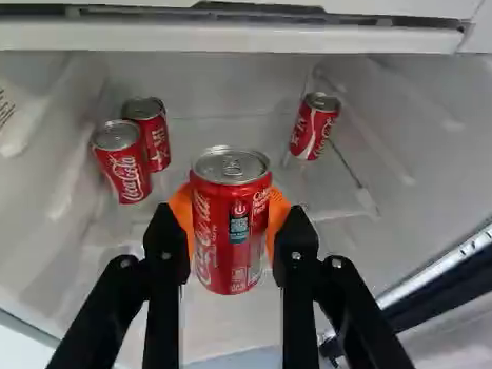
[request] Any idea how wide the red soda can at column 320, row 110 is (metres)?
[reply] My estimate is 0.056m.
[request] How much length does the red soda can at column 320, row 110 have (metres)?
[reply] Looks like 0.113m.
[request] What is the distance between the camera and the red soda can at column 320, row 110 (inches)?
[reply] I'd estimate 15.2in.
